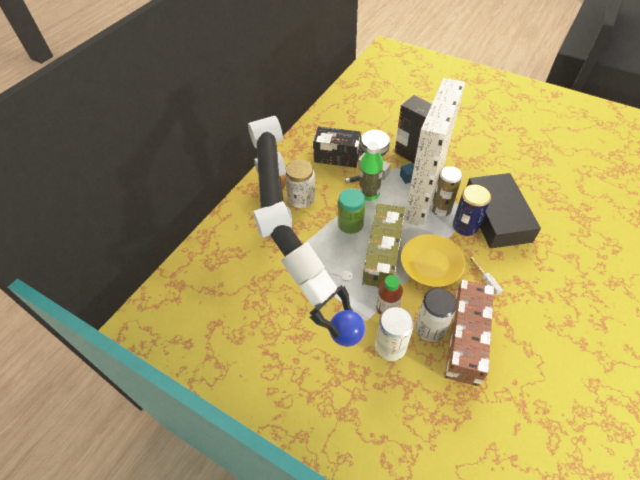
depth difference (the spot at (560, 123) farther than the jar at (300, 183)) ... 9.9 inches
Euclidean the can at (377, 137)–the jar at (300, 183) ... 12.7 inches
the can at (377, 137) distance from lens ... 52.0 inches
